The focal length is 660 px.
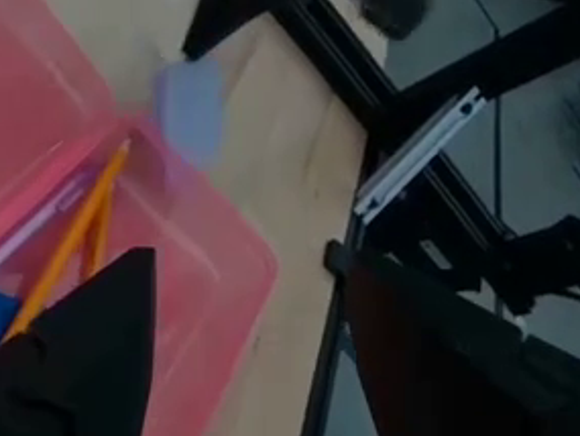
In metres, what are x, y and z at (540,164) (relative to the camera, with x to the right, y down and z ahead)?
(1.375, -0.309, 3.874)

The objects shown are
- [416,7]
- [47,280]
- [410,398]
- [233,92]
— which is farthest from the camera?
[233,92]

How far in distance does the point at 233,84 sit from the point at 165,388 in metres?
0.245

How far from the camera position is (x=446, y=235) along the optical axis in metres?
0.711

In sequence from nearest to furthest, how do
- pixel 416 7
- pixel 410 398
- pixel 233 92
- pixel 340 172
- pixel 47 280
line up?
pixel 410 398, pixel 47 280, pixel 416 7, pixel 233 92, pixel 340 172

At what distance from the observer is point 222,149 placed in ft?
1.505

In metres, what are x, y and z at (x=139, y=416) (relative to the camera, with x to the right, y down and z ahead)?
(-0.021, 0.028, 0.093)

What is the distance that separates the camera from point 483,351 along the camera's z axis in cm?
7.5

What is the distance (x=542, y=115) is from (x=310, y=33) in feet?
13.173

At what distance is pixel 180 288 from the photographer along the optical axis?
1.233ft

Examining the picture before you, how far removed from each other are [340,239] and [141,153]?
0.750ft

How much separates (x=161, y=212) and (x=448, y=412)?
32.1cm

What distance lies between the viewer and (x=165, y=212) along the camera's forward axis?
38.5 cm

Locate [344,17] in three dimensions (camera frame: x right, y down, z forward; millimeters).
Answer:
(56, -208, 683)

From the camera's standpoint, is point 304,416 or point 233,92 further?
point 233,92

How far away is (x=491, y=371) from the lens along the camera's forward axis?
0.071 metres

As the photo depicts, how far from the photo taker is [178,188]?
372 mm

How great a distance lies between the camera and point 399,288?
92mm

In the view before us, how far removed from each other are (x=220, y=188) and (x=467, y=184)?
373 millimetres

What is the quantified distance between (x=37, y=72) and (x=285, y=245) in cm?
21.7

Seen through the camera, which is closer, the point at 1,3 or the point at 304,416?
the point at 1,3

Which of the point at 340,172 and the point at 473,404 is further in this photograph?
the point at 340,172

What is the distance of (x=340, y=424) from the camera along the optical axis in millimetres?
456
